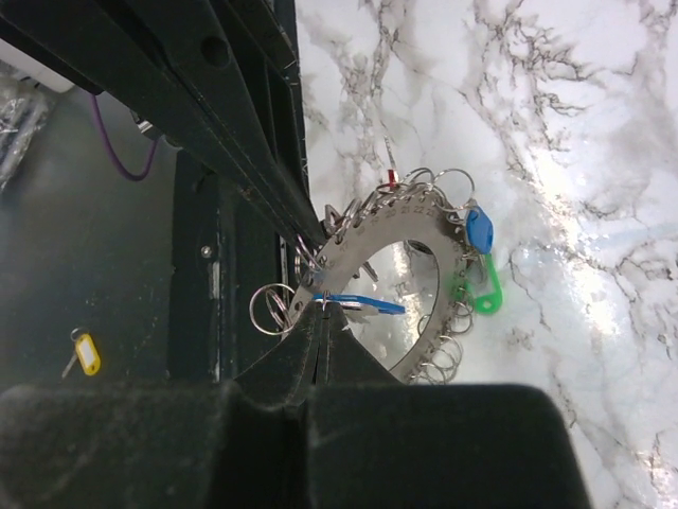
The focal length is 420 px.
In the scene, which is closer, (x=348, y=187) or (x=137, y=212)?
(x=348, y=187)

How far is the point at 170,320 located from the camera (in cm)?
39.9

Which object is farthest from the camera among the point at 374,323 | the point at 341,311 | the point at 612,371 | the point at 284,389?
the point at 374,323

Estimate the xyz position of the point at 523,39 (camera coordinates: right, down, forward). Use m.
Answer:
(0.141, -0.167, 0.318)

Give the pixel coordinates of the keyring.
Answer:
(344, 247)

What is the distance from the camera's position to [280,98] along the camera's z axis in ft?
0.586

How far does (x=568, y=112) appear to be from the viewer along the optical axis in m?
0.287

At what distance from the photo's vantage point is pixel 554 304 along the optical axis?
257 mm

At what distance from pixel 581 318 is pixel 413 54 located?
255 millimetres

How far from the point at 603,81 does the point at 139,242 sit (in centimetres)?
44.9

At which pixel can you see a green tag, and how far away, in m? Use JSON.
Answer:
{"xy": [482, 298], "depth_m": 0.277}

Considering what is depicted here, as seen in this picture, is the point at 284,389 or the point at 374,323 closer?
the point at 284,389

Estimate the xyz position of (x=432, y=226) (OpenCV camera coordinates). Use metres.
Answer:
(0.046, -0.015, 0.211)

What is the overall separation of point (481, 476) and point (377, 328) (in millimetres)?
279

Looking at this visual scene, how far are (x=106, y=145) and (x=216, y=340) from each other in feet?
1.104

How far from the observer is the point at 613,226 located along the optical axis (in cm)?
25.5

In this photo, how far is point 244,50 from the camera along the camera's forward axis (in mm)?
161

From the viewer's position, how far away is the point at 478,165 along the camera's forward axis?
306mm

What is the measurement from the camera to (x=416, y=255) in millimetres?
308
